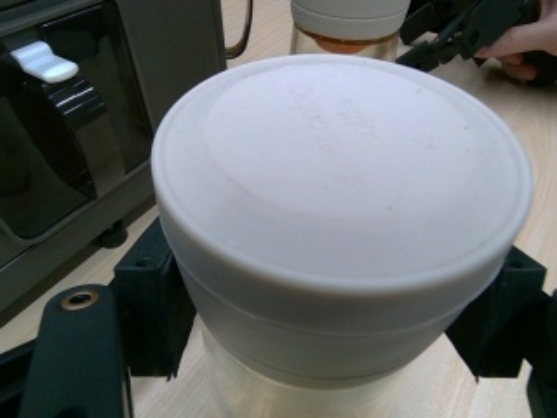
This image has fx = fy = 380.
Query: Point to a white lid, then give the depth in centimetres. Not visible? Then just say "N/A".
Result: (340,175), 5.5 cm
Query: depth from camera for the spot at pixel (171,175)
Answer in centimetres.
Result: Approximately 5.4 cm.
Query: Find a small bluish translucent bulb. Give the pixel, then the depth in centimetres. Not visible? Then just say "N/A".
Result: N/A
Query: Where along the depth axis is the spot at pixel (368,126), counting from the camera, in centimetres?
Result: Approximately 6.3 cm.
